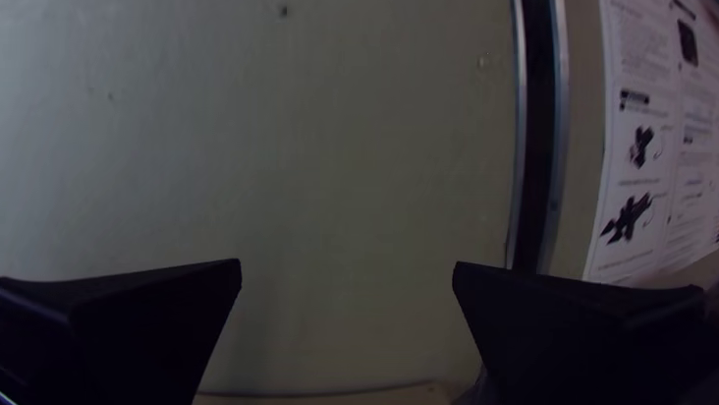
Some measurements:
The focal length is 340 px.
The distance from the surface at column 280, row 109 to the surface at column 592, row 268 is 69 cm.
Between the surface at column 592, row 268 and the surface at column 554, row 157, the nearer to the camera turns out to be the surface at column 554, row 157.
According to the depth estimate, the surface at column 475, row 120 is 49 cm from the camera.
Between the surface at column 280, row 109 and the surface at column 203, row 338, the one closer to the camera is the surface at column 203, row 338.
